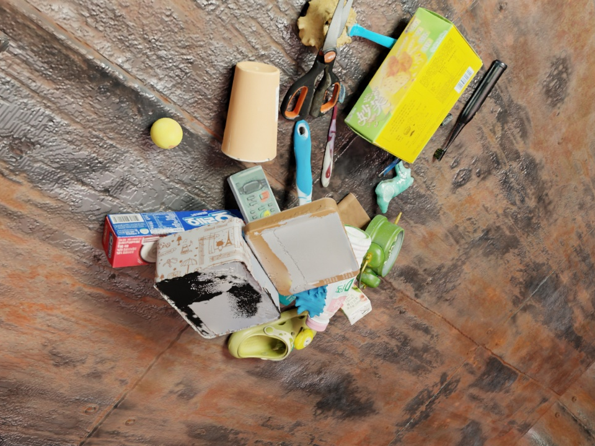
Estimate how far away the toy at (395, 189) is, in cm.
106.7
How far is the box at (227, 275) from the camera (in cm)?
81.5
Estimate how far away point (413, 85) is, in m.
0.880
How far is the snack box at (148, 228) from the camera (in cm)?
84.4
